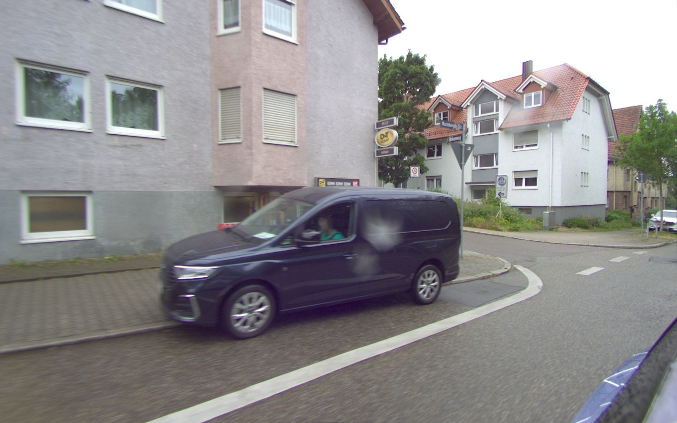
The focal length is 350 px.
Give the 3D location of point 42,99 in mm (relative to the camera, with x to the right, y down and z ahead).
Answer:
(-6313, -2253, 7593)

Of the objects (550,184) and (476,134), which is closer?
(550,184)

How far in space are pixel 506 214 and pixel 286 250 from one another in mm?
17457

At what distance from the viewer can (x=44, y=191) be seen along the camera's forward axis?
24.1 ft

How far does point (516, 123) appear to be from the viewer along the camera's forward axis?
24.9 meters

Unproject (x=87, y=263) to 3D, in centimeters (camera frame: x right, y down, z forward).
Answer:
(-507, 111, 719)

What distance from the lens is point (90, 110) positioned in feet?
25.5

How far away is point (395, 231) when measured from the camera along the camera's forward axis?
5232 millimetres

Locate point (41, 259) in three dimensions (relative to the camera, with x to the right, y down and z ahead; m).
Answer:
(-6.03, 1.03, 7.21)

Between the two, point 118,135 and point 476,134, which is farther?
point 476,134

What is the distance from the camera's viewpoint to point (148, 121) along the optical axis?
29.3 ft

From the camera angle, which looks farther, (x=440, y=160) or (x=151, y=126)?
(x=440, y=160)

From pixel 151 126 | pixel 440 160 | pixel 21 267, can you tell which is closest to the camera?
pixel 21 267

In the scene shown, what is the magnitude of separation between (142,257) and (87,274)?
76.9 inches

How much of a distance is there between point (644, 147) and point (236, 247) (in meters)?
26.0

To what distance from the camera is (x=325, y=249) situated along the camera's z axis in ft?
15.1

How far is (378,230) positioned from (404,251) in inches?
23.3

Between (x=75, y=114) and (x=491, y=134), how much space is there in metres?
26.4

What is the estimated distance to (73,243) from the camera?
298 inches

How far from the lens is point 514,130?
25.4m

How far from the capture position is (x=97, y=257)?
7.67 meters

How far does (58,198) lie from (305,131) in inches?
237

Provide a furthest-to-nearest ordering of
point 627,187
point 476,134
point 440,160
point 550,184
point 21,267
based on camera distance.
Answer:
point 627,187
point 440,160
point 476,134
point 550,184
point 21,267
